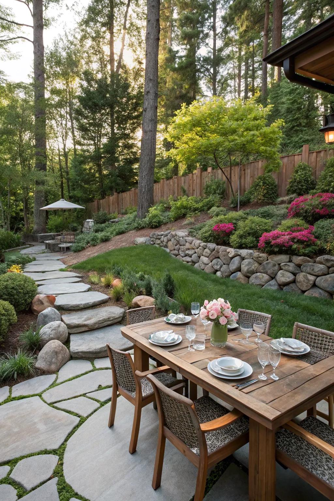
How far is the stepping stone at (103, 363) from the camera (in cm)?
342.6
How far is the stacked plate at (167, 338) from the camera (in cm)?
235.9
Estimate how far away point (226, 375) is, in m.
1.872
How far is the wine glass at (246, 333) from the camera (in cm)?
228.7
